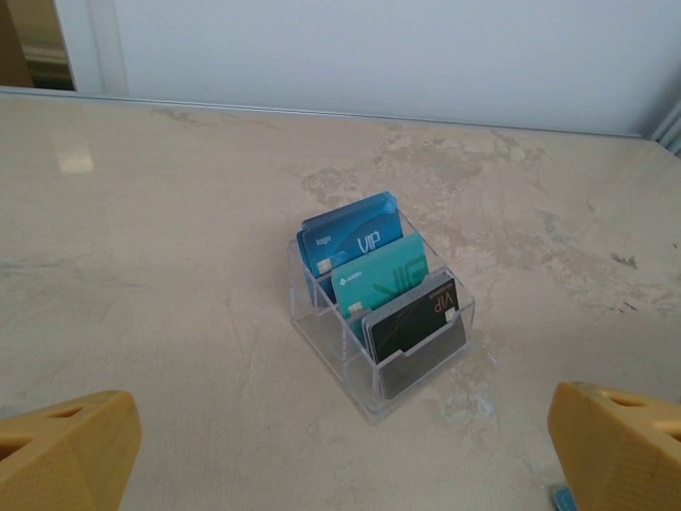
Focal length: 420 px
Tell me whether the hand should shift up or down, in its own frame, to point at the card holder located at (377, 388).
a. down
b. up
a
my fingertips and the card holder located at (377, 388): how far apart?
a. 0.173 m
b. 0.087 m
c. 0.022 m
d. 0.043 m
a
